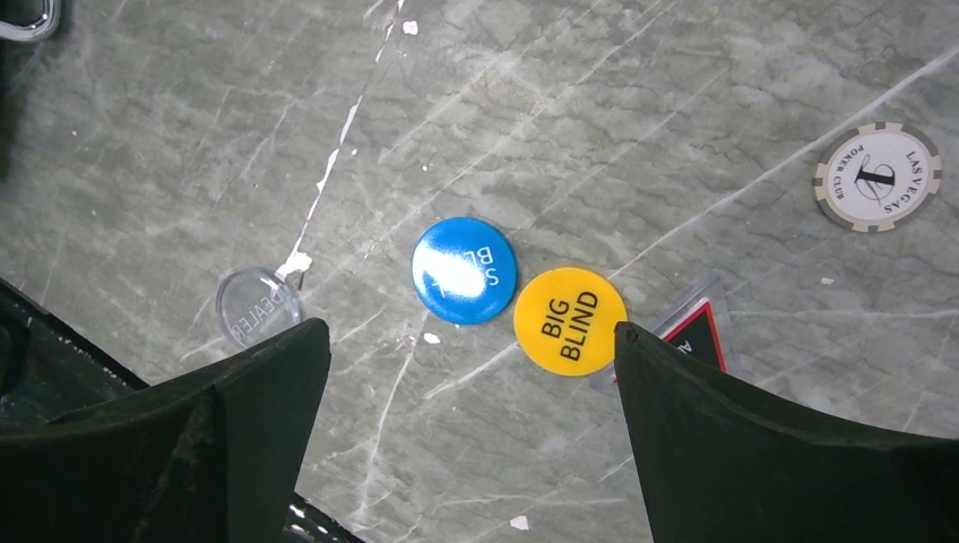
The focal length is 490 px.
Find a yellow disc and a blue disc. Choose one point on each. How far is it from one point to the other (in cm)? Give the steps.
Yellow disc: pixel (570, 308), depth ≈ 21.6 cm
Blue disc: pixel (464, 259), depth ≈ 22.3 cm
Difference across the image ≈ 5.2 cm
Depth difference = 22.3 - 21.6 = 0.7 cm
Straight-line distance = sqrt(difference across the image^2 + depth difference^2) = sqrt(5.2^2 + 0.7^2) = 5.2 cm
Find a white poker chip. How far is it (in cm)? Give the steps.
Location: (877, 178)
Edge pixels: (839, 138), (914, 213)
Apparent size = sqrt((914 - 839)^2 + (213 - 138)^2) = 106 px
Real size ≈ 3.9 cm
Depth = focal length * real size / apparent size = 490 * 3.9 / 106 = 18.0 cm
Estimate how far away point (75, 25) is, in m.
0.258
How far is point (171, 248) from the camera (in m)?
0.272
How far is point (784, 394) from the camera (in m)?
0.205
